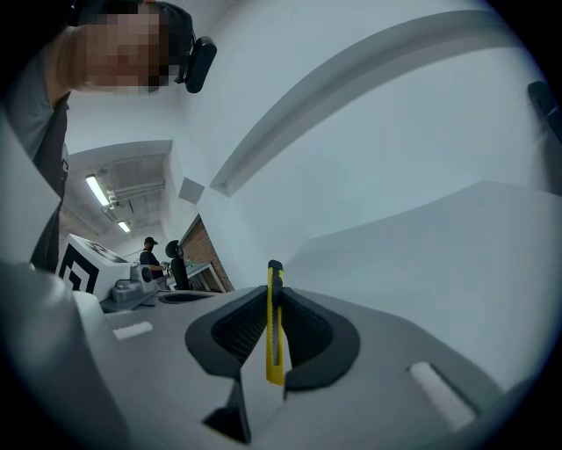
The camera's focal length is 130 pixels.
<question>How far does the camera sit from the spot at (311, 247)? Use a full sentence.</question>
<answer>Along the camera's viewing axis, the spot at (311, 247) is 68.6 centimeters out.</answer>
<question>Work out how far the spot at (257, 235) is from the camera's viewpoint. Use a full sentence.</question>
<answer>The distance from the camera to the spot at (257, 235) is 112.8 centimeters.</answer>
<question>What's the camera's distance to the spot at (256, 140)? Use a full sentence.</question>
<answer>From where the picture was taken, the spot at (256, 140) is about 79.4 centimeters away.</answer>
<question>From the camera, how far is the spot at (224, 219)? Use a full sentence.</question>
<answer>Measured from the camera, the spot at (224, 219) is 114.7 centimeters away.</answer>
